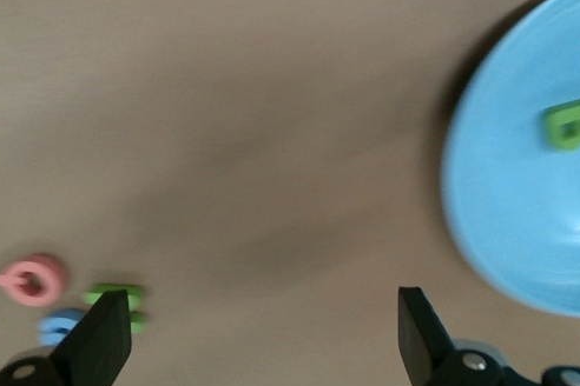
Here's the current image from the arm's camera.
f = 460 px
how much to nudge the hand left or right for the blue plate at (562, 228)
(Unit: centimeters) right 16.8 cm
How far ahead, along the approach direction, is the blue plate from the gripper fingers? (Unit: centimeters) 9.7 cm
